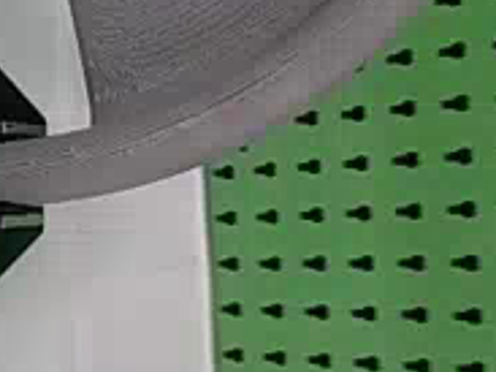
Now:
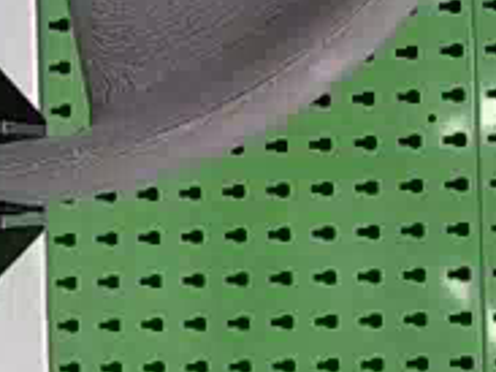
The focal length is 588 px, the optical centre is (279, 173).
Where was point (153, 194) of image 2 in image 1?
[317, 213]
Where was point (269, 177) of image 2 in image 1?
[451, 193]
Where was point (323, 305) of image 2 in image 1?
out of view
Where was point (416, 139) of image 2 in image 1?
out of view
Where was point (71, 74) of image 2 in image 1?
hidden
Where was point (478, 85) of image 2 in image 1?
out of view
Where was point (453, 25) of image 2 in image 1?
out of view
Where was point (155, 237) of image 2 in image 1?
[323, 260]
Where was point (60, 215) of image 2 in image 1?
[224, 236]
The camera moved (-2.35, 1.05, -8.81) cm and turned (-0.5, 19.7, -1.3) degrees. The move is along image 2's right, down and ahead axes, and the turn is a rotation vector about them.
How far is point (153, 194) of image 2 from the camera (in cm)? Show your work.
In image 1: (317, 213)
Lens distortion: small
With the camera's turn undone = (317, 213) rotated by (0.5, -19.7, 1.3) degrees = (110, 208)
Parallax in x = 110 − 153 = -43 px
Pixels from centre = 110 − 279 = -169 px
Depth = (focal length × move right − pixels from centre × move ahead) ÷ parallax = (588 × (-2.35) − (-169) × (-8.81)) ÷ (-43) = (-1381.8 − 1488.89) ÷ (-43) = -2870.69 ÷ (-43) = 66.8 cm
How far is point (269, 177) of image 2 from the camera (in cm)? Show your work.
In image 1: (451, 193)
Lens distortion: small
With the camera's turn undone = (451, 193) rotated by (0.5, -19.7, 1.3) degrees = (244, 189)
Parallax in x = 244 − 269 = -25 px
Pixels from centre = 244 − 279 = -35 px
Depth = (focal length × move right − pixels from centre × move ahead) ÷ parallax = (588 × (-2.35) − (-35) × (-8.81)) ÷ (-25) = (-1381.8 − 308.35) ÷ (-25) = -1690.15 ÷ (-25) = 67.6 cm
